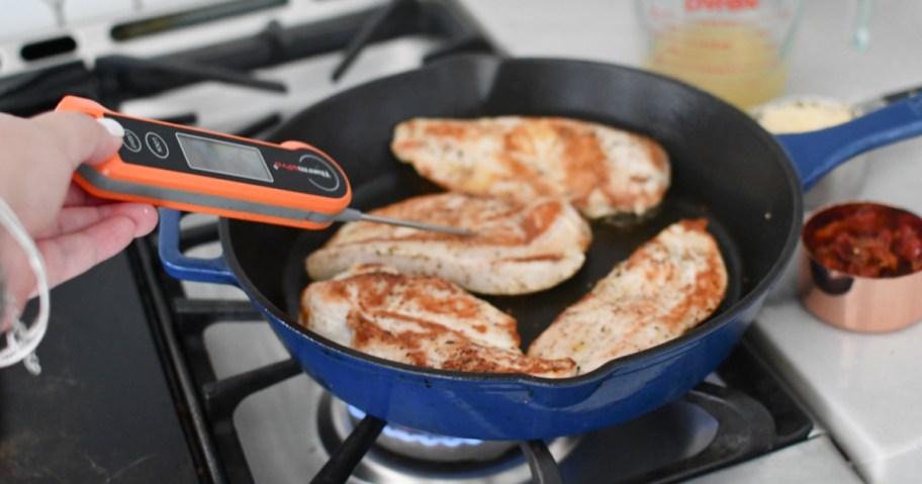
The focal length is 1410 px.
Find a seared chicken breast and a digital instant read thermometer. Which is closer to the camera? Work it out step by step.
Seared chicken breast: at (474, 258), depth ≈ 77.5 cm
Digital instant read thermometer: at (223, 175), depth ≈ 64.0 cm
Comparison: 64.0 < 77.5
Closer: digital instant read thermometer
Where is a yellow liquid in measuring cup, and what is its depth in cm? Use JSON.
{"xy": [723, 61], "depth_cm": 86.9}
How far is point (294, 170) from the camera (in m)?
0.676
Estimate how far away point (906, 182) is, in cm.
82.1
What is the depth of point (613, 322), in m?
0.720
